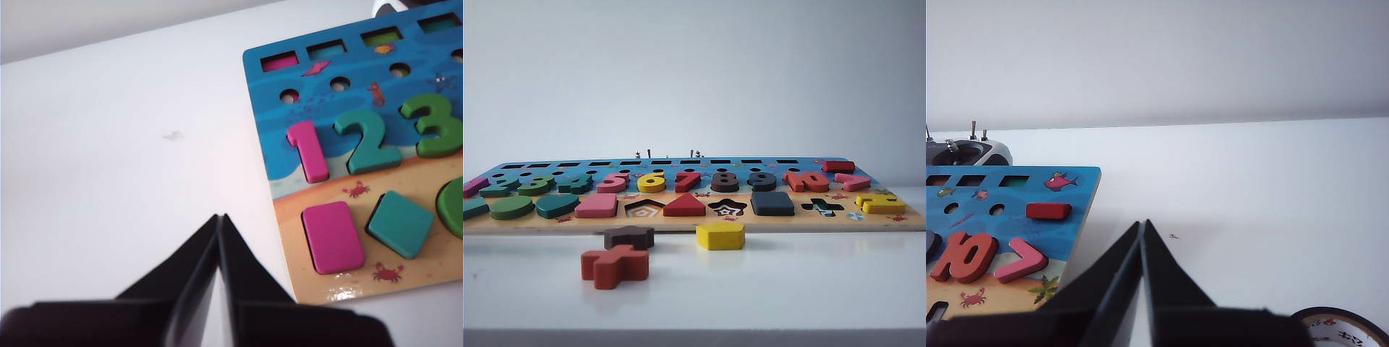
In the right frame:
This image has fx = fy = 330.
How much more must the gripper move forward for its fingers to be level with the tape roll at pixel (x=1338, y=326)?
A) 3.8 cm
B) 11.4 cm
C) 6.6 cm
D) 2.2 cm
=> D
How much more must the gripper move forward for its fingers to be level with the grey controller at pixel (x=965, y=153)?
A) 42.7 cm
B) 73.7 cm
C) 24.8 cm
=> C
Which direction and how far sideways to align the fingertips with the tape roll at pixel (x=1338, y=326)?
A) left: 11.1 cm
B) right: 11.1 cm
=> B
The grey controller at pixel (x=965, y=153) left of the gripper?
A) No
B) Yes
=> B
